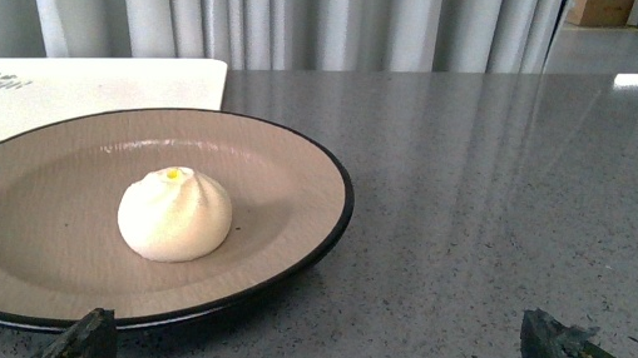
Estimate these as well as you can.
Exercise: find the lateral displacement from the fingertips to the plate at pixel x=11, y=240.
Left 139 millimeters.
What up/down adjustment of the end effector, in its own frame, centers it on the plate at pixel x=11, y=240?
Down 70 millimeters.
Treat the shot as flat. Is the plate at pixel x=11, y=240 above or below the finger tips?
Above.
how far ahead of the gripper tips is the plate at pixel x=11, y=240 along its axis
136 millimeters.
